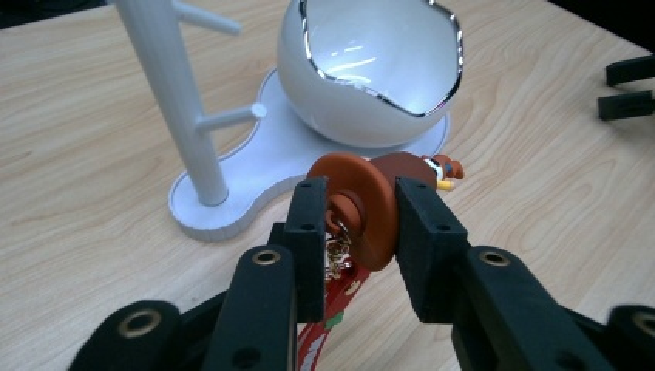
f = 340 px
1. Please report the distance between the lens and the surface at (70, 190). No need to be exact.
24 centimetres
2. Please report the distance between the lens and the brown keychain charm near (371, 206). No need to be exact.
9 centimetres
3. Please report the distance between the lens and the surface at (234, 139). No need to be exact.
28 centimetres
